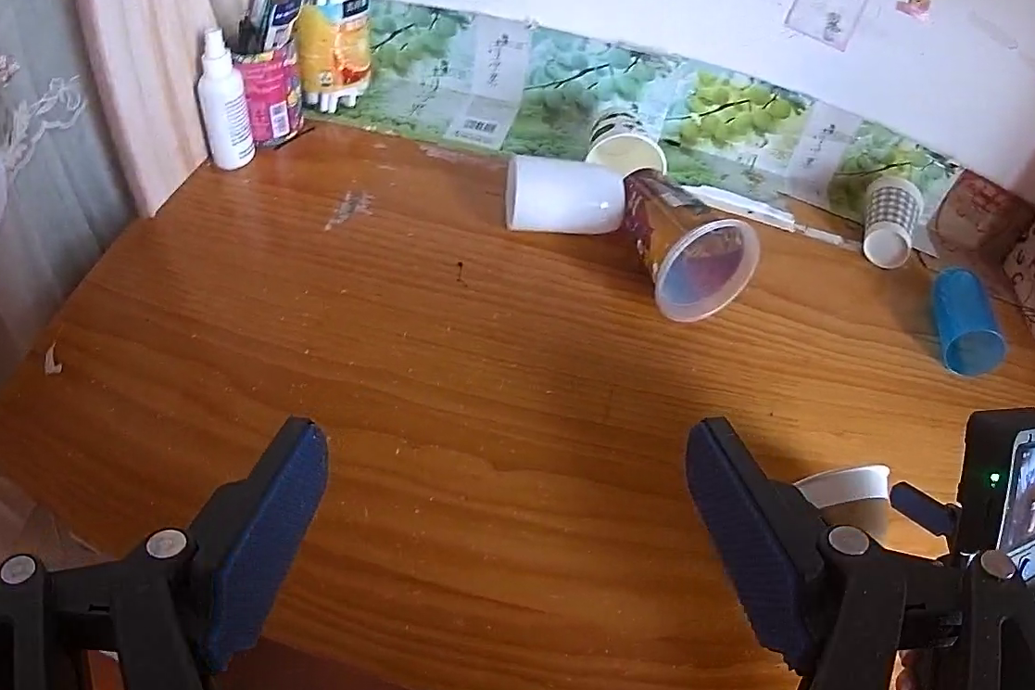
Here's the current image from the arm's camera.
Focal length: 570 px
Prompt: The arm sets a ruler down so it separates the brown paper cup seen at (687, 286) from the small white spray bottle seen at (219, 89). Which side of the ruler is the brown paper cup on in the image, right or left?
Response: right

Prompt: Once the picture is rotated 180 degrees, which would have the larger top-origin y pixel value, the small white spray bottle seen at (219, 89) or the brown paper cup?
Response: the small white spray bottle

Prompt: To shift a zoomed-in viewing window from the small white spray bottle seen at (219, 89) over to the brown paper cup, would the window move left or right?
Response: right

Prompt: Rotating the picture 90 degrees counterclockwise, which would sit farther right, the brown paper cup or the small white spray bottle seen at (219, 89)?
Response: the brown paper cup

